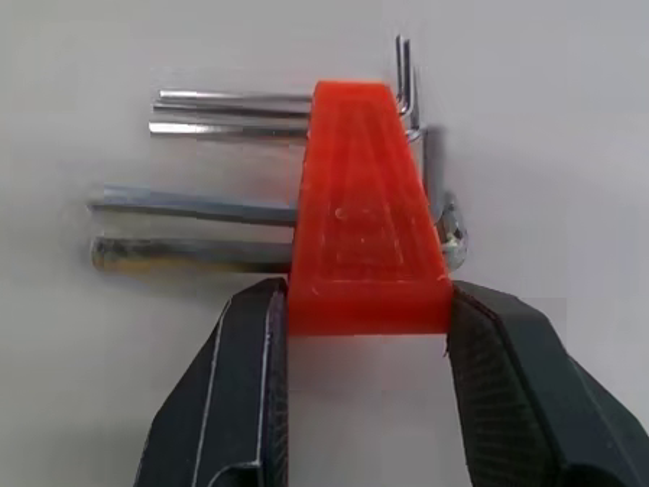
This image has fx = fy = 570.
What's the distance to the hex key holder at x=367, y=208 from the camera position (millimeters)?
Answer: Somewhere near 99 millimeters.
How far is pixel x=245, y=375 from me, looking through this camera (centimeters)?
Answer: Depth: 6.7 centimeters.
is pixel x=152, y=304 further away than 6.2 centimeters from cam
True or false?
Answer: true
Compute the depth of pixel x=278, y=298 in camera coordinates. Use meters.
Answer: It's roughly 0.087 meters from the lens.
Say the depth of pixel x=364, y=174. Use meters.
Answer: I'd estimate 0.104 meters.
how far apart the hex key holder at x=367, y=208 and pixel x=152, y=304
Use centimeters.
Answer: Looks like 4.3 centimeters.
